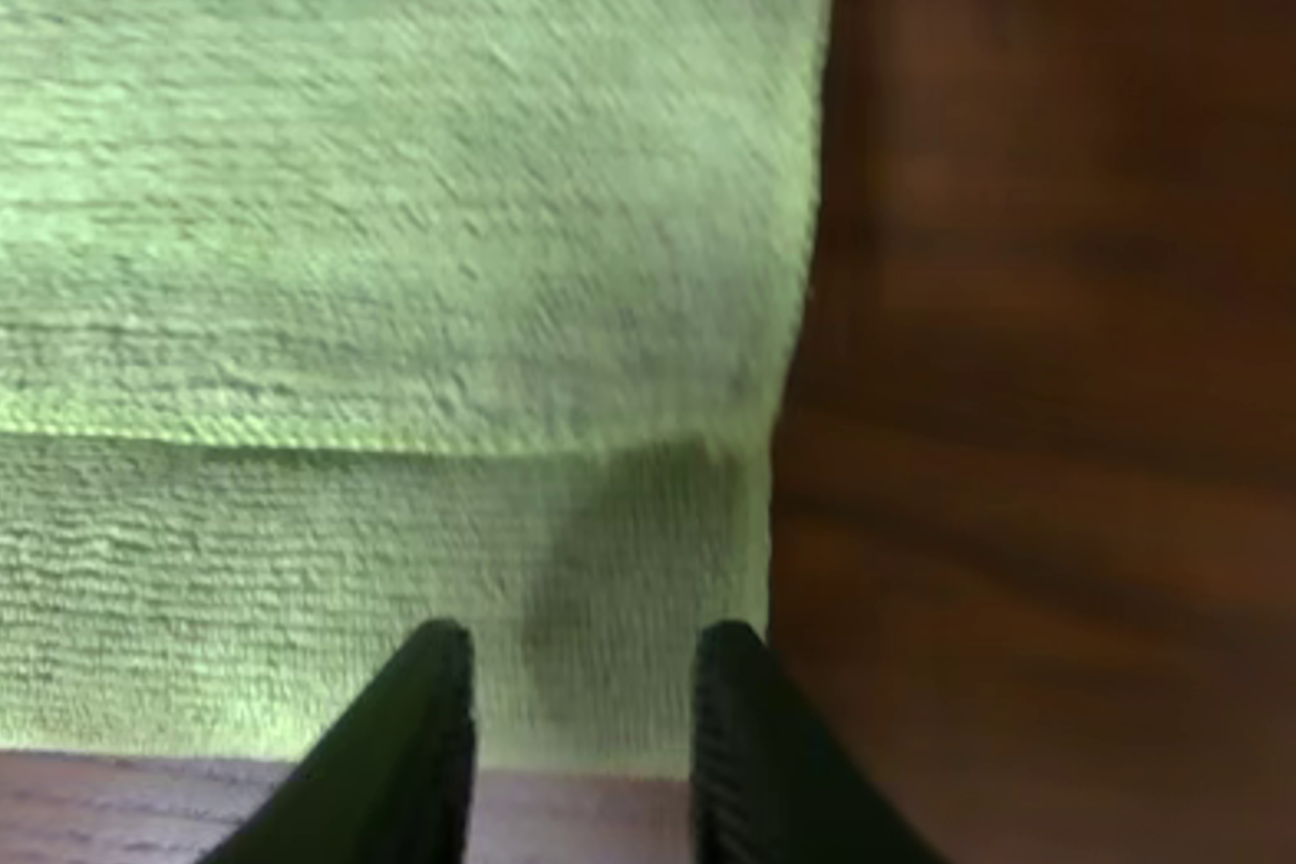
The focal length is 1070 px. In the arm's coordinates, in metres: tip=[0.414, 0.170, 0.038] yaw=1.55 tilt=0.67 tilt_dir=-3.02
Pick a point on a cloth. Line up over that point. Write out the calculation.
Cloth: at (169, 258)
Going straight down, the gripper lands at: (608, 678)
Gap right in the picture: about -0.052 m
Gap up in the picture: about 0.048 m
Picture right, in the arm's axes = (cos(yaw), sin(yaw)) = (cos(1.55), sin(1.55)) = (0.021, 1.000)
Picture up, in the arm's axes = (-sin(yaw), cos(yaw)) = (-1.000, 0.021)
Move = gap right * picture right + gap up * picture up = -0.052 * (0.021, 1.000) + 0.048 * (-1.000, 0.021) = (-0.049, -0.051) m
Target = tip + move = (0.414, 0.170) + (-0.049, -0.051) = (0.365, 0.119) m
Distance to move = sqrt((-0.049)^2 + (-0.051)^2) = 0.071 m
Lined up before moving (within 0.02 m)? 0.071 >= 0.02, so no
